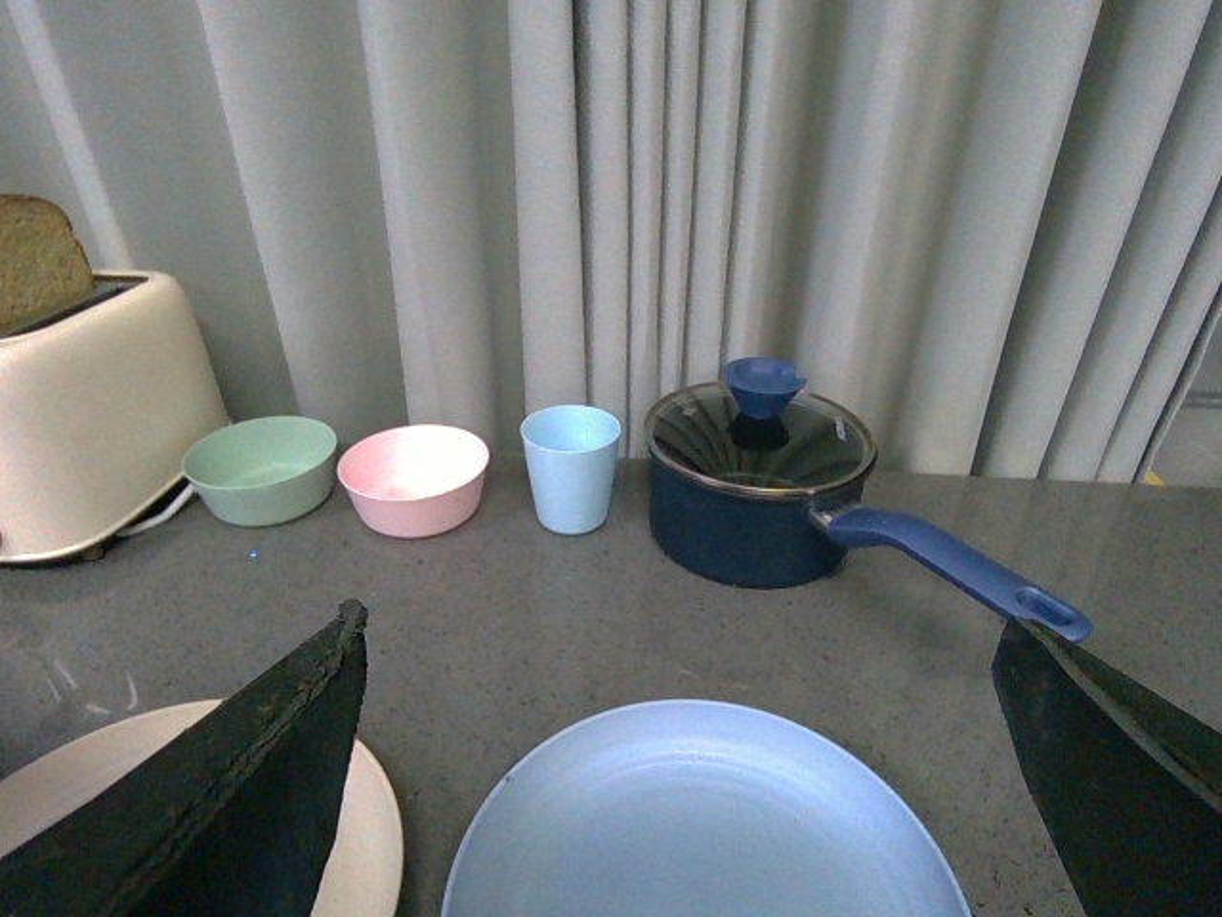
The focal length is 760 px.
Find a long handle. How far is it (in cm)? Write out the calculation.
Pixel: (854, 526)
Opposite edges: (833, 510), (1091, 626)
Span in the image = √((1091 - 833)² + (626 - 510)²) = 283 px
Actual span ≈ 16.6 cm
Distance = focal length × actual span / span in the image = 760 × 16.6 / 283 = 44.6 cm
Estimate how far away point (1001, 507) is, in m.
0.65
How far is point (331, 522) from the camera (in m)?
0.61
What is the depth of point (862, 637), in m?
0.51
